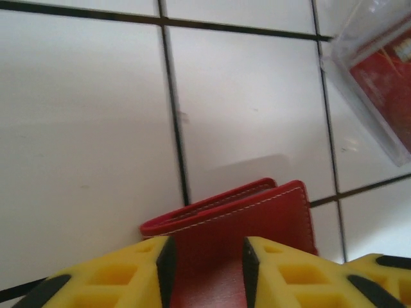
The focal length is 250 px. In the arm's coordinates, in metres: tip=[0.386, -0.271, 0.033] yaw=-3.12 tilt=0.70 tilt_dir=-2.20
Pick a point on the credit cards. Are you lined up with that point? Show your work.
Credit cards: pixel (385, 84)
Where the gripper would land if lowered vertically: (201, 244)
Gap right in the image ≈ 0.120 m
Gap up in the image ≈ 0.081 m
Image right, in the arm's axes = (cos(yaw), sin(yaw)) = (cos(-3.12), sin(-3.12)) = (-1.000, -0.022)
Image up, in the arm's axes = (-sin(yaw), cos(yaw)) = (0.022, -1.000)
Move = gap right × image right + gap up × image up = 0.120 × (-1.000, -0.022) + 0.081 × (0.022, -1.000) = (-0.118, -0.084) m
Target = tip + move = (0.386, -0.271) + (-0.118, -0.084) = (0.268, -0.355) m
Length of the move = √((-0.118)² + (-0.084)²) = 0.145 m
Lined up (within 0.02 m)? 0.145 ≥ 0.02, so no
